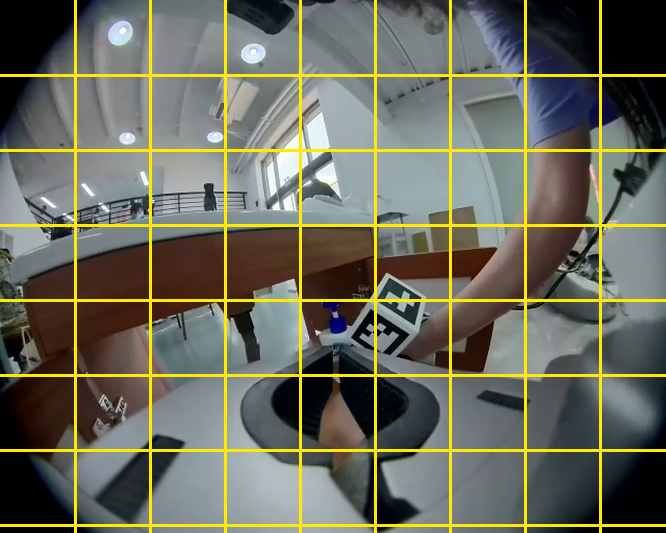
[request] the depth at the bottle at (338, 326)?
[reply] 0.26 metres
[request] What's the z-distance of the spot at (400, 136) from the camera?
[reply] 1.90 metres
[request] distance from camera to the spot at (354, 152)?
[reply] 2.45 metres
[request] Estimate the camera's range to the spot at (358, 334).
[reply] 0.18 metres
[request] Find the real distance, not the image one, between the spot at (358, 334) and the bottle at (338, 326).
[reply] 0.09 metres
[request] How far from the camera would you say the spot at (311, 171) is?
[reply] 3.52 metres
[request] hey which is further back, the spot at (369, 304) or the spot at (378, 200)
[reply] the spot at (378, 200)
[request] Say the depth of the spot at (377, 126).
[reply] 2.05 metres
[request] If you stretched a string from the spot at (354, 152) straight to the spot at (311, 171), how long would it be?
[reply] 1.45 metres
